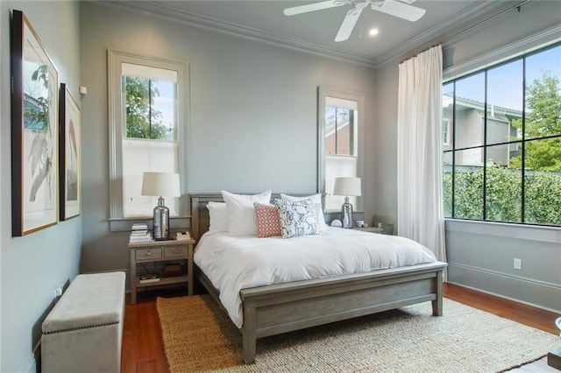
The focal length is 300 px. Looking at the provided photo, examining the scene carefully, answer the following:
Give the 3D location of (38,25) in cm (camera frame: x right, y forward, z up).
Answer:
(-150, 189, 100)

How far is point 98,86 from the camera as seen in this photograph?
3404mm

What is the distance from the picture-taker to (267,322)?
213 cm

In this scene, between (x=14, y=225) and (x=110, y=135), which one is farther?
(x=110, y=135)

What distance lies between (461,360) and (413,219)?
2.38m

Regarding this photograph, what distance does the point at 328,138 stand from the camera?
4.83 m

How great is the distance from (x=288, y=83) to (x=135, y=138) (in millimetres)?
2234

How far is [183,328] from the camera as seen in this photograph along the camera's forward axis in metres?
2.52

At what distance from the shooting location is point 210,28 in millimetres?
3934

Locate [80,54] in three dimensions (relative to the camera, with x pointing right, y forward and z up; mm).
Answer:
(-2172, 3307, 1430)

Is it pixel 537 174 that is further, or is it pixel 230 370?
pixel 537 174

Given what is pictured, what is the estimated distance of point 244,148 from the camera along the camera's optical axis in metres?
4.14

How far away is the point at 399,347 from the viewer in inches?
88.7

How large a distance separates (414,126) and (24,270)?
4.38 metres

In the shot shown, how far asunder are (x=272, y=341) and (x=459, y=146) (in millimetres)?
3391

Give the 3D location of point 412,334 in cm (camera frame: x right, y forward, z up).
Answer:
(106, 244, -119)

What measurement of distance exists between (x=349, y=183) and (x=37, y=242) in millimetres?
3513

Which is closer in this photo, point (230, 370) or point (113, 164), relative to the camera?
point (230, 370)

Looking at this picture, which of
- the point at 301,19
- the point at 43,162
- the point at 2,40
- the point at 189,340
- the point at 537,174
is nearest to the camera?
the point at 2,40

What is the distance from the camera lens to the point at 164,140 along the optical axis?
3701 millimetres

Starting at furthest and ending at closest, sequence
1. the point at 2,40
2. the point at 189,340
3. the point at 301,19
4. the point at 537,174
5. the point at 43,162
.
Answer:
the point at 301,19
the point at 537,174
the point at 189,340
the point at 43,162
the point at 2,40

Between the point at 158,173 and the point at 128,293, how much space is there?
1408 millimetres

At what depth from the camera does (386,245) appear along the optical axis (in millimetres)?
2711
